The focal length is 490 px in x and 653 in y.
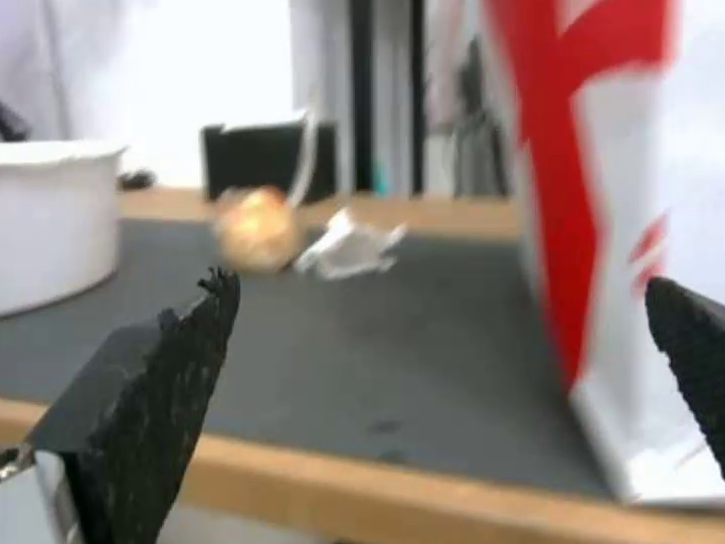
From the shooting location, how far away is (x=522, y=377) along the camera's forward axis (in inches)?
11.65

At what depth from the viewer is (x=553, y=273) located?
248 mm

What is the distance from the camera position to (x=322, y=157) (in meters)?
0.873

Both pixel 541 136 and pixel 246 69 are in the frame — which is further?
pixel 246 69

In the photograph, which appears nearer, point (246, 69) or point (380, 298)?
point (380, 298)

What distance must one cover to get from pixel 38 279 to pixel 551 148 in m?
0.405

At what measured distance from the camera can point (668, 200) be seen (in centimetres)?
18.2

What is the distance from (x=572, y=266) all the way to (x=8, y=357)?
36.9 centimetres

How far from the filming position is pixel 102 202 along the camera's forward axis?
18.37 inches

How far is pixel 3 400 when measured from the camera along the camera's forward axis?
31.2 cm

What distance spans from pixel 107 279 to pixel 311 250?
0.644 feet

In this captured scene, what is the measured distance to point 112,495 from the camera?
3.02 inches

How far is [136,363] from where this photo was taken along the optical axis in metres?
0.089

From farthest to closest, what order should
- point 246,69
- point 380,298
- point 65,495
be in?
1. point 246,69
2. point 380,298
3. point 65,495

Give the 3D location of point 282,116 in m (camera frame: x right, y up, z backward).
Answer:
(-0.137, 0.202, -0.865)

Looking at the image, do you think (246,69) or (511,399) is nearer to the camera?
(511,399)

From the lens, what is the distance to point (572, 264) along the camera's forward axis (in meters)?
0.230

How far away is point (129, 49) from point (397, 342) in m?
0.928

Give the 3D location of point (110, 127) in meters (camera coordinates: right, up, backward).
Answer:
(-0.534, 0.231, -1.093)

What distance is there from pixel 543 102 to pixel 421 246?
324 millimetres

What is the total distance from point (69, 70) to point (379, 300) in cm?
98.6

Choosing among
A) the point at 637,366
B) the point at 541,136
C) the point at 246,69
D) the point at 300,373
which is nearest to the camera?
the point at 637,366

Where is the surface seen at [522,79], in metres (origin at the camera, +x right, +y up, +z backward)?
(0.083, 0.074, -0.248)
